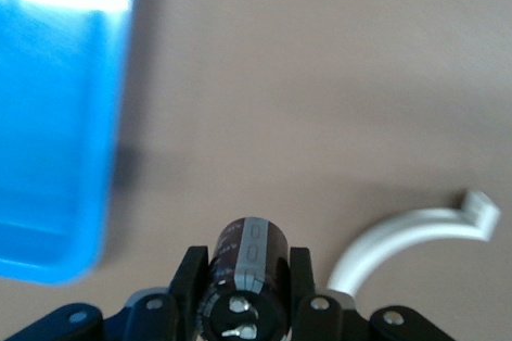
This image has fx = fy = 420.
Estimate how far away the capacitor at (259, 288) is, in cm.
13.3
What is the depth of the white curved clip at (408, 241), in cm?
29.3
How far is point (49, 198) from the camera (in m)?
0.305
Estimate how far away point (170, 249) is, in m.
0.313
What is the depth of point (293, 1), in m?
0.280
